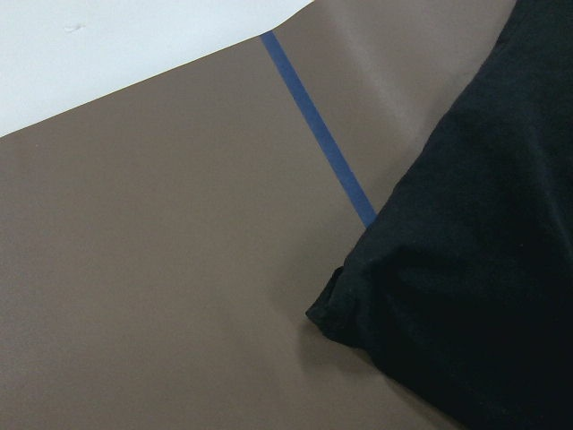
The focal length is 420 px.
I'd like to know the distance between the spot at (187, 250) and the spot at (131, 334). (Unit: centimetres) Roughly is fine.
6 cm

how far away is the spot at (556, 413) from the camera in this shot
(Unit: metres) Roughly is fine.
Around 0.21 m.

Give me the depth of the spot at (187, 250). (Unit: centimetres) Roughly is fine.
It's roughly 26 cm from the lens.

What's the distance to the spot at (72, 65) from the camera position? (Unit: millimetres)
435 mm, roughly.

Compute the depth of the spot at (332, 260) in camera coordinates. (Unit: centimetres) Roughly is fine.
The camera is 25 cm from the spot at (332, 260).

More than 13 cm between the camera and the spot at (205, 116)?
yep

